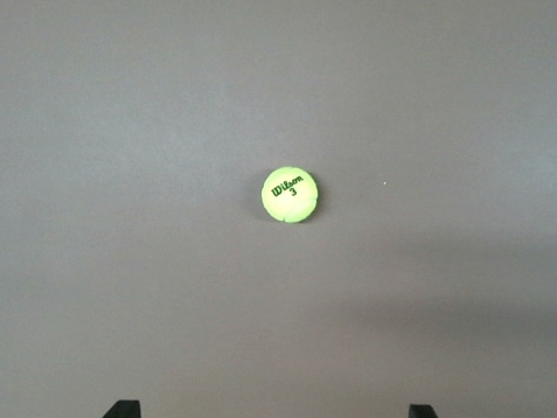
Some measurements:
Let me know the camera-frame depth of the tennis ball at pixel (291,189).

53.4cm.

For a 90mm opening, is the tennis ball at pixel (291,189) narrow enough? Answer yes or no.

Yes.

